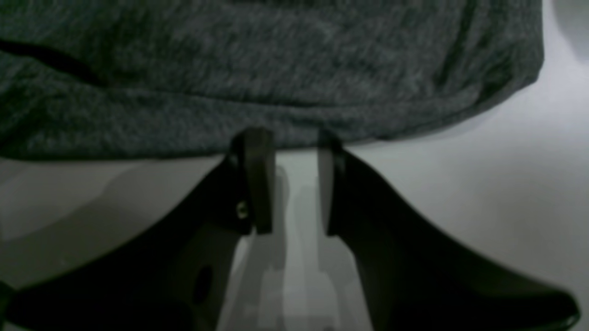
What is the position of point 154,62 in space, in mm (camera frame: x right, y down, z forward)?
(-70, -51, 125)

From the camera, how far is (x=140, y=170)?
0.14 m

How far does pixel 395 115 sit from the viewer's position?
135 mm

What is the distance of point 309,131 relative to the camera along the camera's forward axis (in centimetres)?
13.5

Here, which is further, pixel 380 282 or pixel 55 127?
pixel 55 127

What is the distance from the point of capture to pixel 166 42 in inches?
4.73

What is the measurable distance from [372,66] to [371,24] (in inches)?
0.91

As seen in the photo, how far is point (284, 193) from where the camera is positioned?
138 millimetres

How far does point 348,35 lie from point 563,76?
0.13 meters

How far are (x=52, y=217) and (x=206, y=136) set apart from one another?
0.10m

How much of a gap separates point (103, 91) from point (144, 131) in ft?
0.10

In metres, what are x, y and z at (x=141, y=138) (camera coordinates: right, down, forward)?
(-0.082, -0.015, 0.135)

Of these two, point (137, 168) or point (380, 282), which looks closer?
point (380, 282)

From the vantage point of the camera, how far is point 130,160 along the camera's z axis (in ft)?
0.45

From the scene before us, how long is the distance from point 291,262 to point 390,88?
10.8 cm

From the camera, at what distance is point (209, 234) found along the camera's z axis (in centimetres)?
7.0

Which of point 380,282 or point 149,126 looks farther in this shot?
point 149,126

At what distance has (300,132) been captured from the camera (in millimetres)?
135

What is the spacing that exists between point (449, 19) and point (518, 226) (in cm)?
12.6

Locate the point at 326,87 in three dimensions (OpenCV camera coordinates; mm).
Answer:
(16, -41, 132)

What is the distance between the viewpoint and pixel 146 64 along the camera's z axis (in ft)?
0.41
